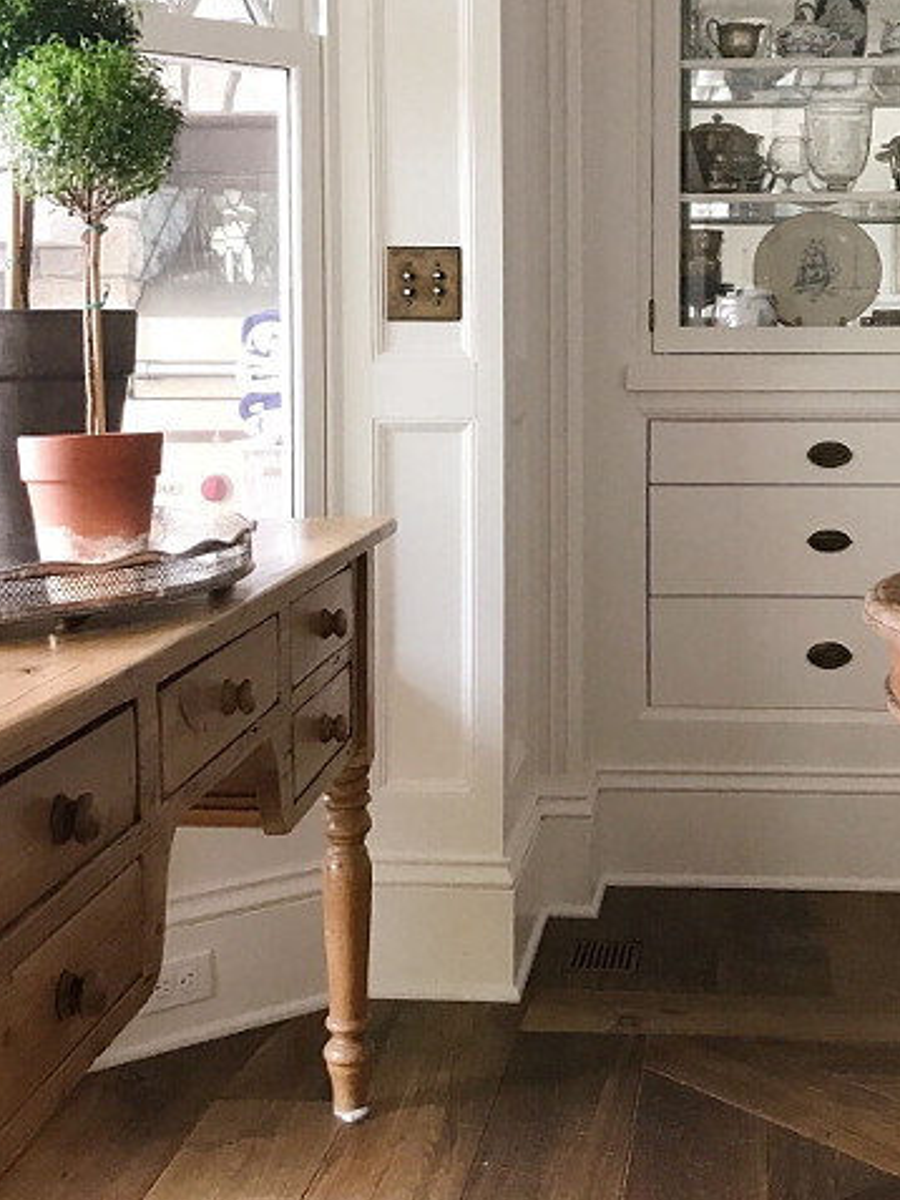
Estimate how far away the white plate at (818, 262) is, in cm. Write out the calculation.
Opposite edges: (753, 270), (882, 270)
True span ≈ 27.2 cm
Apparent span = 882 − 753 = 129 px
Focal length ≈ 1580 px
Depth = focal length × true span ÷ apparent span = 1580 × 27.2 ÷ 129 = 333.1 cm
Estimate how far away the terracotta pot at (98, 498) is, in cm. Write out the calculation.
Opposite edges: (19, 468), (161, 468)
True span ≈ 12.9 cm
Apparent span = 161 − 19 = 142 px
Depth = focal length × true span ÷ apparent span = 1580 × 12.9 ÷ 142 = 143.5 cm
